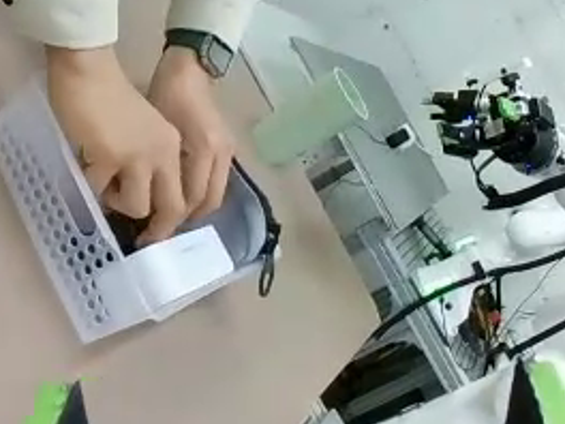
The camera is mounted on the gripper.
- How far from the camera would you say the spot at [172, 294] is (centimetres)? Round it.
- 57 centimeters
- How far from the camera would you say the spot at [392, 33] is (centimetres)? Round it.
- 371 centimeters
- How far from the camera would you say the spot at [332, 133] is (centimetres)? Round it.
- 112 centimeters
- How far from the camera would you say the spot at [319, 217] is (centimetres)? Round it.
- 120 centimeters
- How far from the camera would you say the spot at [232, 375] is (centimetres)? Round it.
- 74 centimeters
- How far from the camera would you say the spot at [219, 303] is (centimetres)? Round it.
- 79 centimeters
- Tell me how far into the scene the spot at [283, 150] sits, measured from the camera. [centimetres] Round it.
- 114 centimeters
